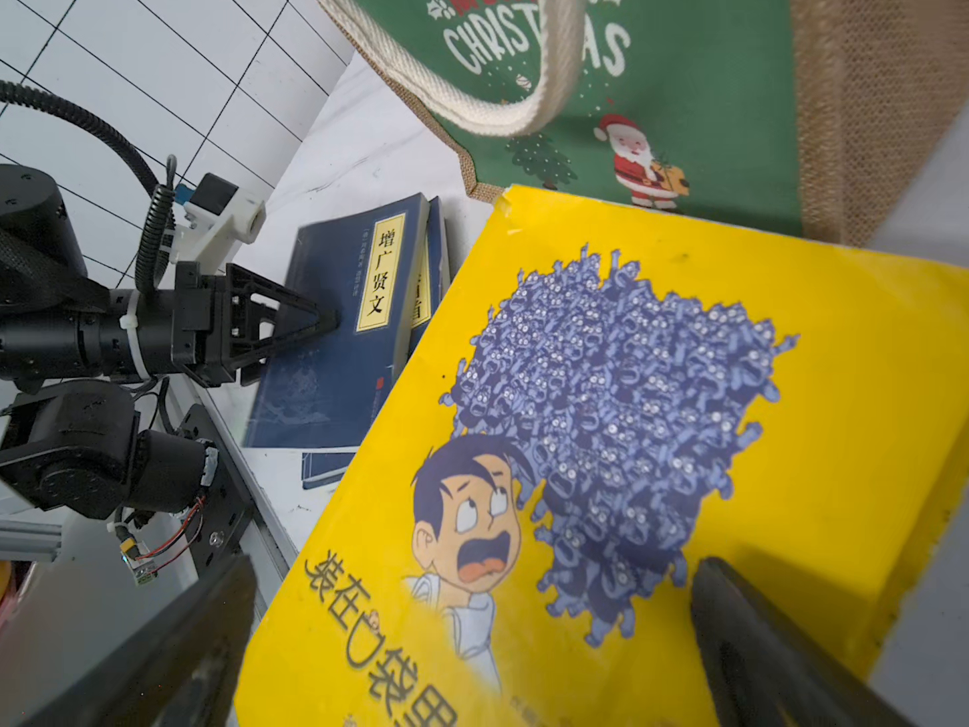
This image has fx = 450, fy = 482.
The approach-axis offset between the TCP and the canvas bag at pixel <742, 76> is 10 cm.
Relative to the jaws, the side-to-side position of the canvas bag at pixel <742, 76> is 8 cm to the right.
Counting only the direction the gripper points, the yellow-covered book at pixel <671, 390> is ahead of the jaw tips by 4 cm.
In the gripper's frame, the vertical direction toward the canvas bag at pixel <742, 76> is up.
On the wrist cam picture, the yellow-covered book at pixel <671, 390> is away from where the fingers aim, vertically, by 2 cm up.
